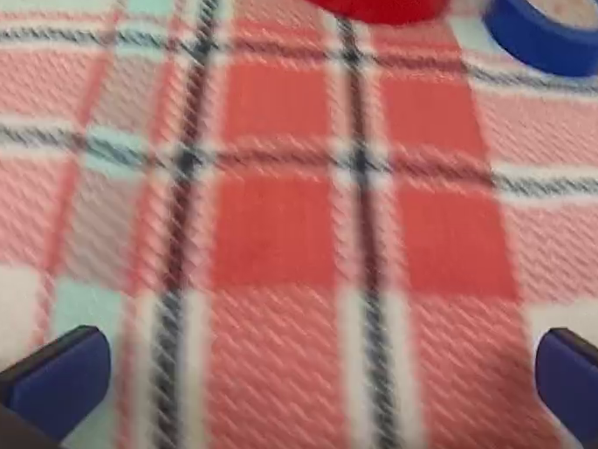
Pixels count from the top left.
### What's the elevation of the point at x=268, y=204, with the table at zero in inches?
0.0

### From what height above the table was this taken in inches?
5.7

